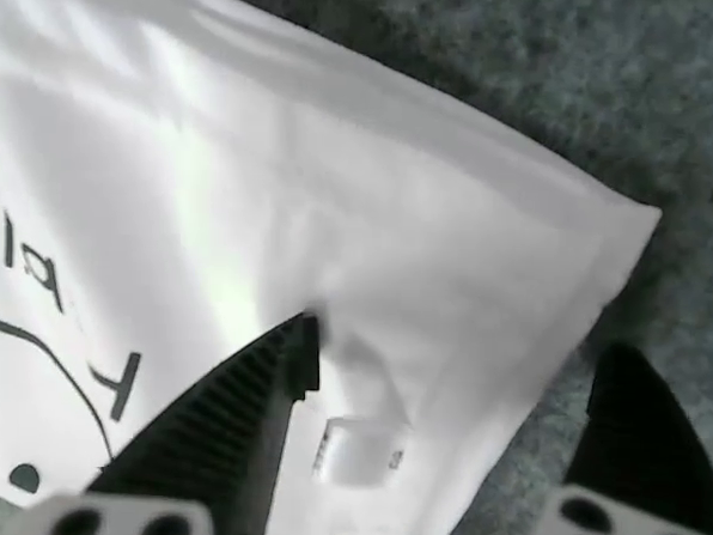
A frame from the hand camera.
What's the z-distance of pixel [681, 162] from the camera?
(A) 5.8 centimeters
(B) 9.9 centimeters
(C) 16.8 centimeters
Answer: B
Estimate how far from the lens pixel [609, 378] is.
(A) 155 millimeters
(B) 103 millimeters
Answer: B
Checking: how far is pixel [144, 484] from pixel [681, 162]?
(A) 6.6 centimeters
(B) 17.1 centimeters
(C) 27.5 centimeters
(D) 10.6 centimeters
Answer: D
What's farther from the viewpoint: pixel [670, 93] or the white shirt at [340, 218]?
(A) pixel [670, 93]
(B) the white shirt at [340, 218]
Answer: B
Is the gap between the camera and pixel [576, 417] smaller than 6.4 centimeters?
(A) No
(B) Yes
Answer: A
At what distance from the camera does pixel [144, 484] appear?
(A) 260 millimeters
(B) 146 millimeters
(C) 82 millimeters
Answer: C
